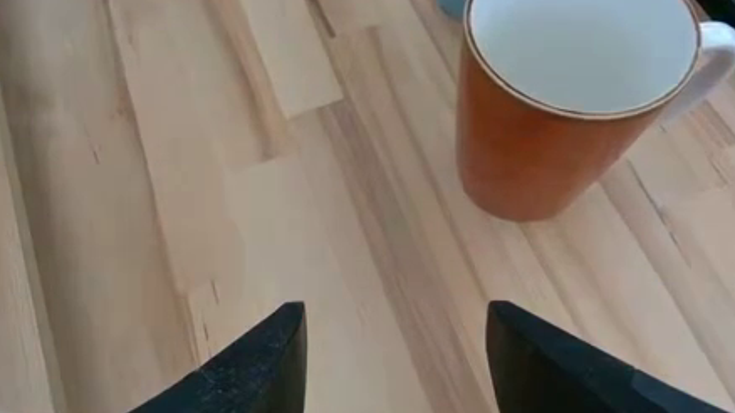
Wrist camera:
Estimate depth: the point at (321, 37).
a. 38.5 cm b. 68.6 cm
a
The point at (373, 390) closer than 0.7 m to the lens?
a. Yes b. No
a
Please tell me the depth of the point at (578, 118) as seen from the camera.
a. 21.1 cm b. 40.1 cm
a
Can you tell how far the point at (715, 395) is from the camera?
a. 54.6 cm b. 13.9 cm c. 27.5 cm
c
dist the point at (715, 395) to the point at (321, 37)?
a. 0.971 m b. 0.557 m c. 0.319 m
c
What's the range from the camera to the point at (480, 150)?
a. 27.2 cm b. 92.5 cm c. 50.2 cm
a
